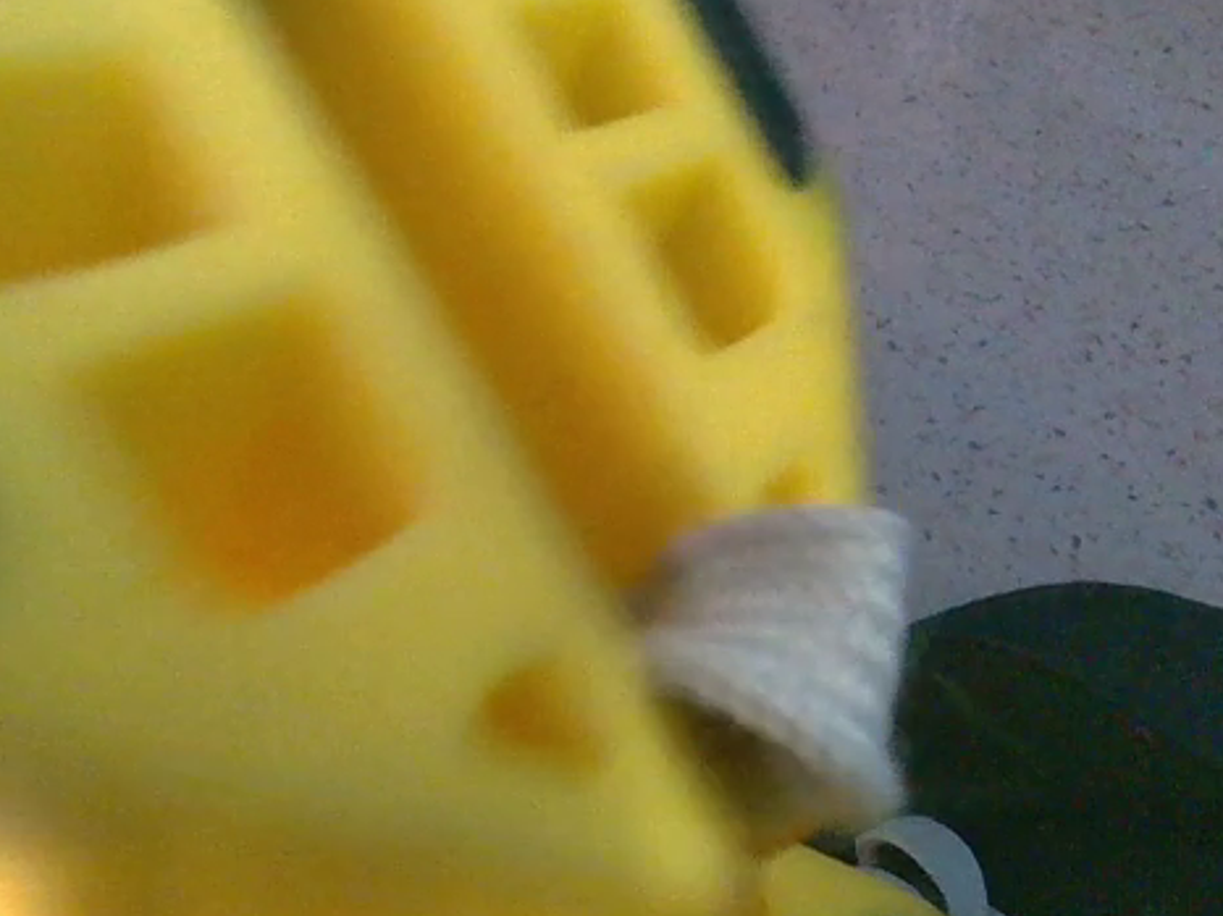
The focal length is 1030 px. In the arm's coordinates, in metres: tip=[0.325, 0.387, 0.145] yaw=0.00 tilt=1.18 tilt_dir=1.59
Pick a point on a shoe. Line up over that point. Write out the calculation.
Shoe: at (1150, 762)
Where the gripper would land: (538, 812)
Error right in the image ≈ 0.106 m
Error up in the image ≈ 0.040 m
Image right, in the arm's axes = (cos(yaw), sin(yaw)) = (cos(0.00), sin(0.00)) = (1.000, 0.000)
Image up, in the arm's axes = (-sin(yaw), cos(yaw)) = (0.000, 1.000)
Move = error right * image right + error up * image up = 0.106 * (1.000, 0.000) + 0.040 * (0.000, 1.000) = (0.106, 0.040) m
Target = tip + move = (0.325, 0.387) + (0.106, 0.040) = (0.431, 0.427) m
Length of the move = sqrt(0.106^2 + 0.040^2) = 0.113 m
Lined up to begin with (within 0.02 m)? 0.113 >= 0.02, so no
